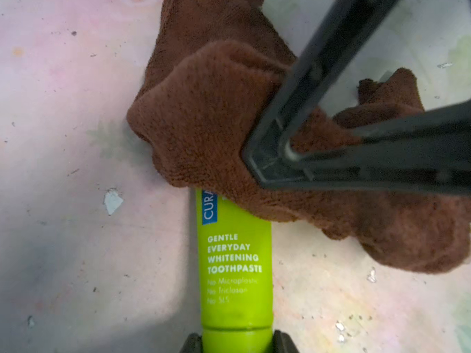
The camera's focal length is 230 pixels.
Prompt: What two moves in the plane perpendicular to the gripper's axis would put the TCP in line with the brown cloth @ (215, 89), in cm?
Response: Move 0.7 cm to the left and 8.3 cm up.

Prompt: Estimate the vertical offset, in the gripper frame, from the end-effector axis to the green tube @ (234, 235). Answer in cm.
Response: In gripper coordinates, the vertical correction needed to align with the green tube @ (234, 235) is 3.5 cm up.

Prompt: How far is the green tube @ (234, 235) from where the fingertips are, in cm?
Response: 3.7 cm from the fingertips.

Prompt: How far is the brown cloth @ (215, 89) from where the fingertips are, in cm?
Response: 8.5 cm from the fingertips.

